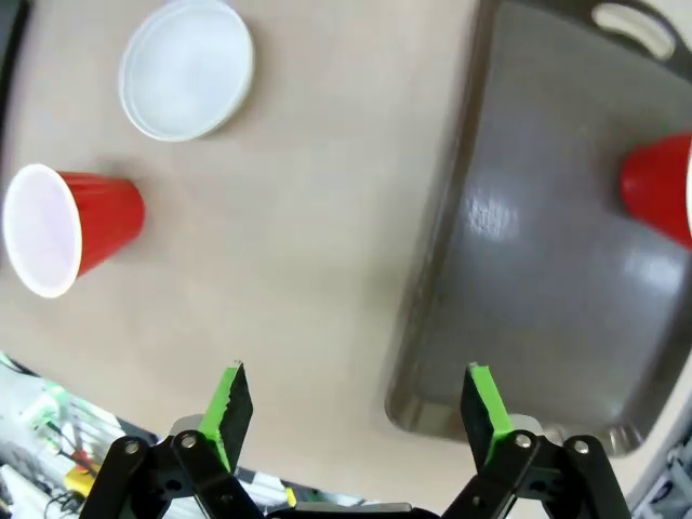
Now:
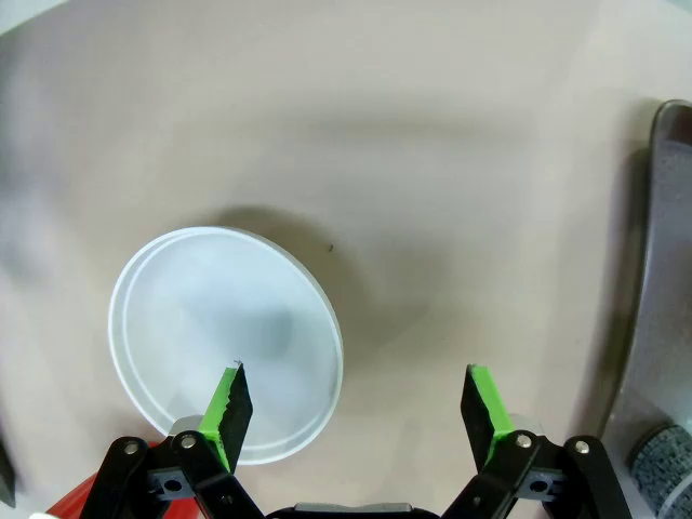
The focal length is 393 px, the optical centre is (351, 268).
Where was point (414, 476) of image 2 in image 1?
[298, 212]
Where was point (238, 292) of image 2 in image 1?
[208, 57]
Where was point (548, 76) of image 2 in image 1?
out of view
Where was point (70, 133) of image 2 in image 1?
out of view
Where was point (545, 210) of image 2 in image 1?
[410, 26]
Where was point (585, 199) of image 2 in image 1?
[442, 24]
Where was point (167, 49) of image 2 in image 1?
out of view
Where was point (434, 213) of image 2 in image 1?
[335, 20]
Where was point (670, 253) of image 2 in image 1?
[518, 73]
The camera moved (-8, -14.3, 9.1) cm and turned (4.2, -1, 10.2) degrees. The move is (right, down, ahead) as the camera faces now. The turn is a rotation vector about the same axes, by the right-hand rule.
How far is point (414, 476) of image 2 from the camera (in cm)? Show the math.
Same point in image 1: (298, 212)
Lens distortion: too large to triangulate
Depth by eye ≈ 21.8 cm
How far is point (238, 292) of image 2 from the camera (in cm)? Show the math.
Same point in image 1: (208, 57)
Lens distortion: too large to triangulate
Depth by eye ≈ 20.1 cm
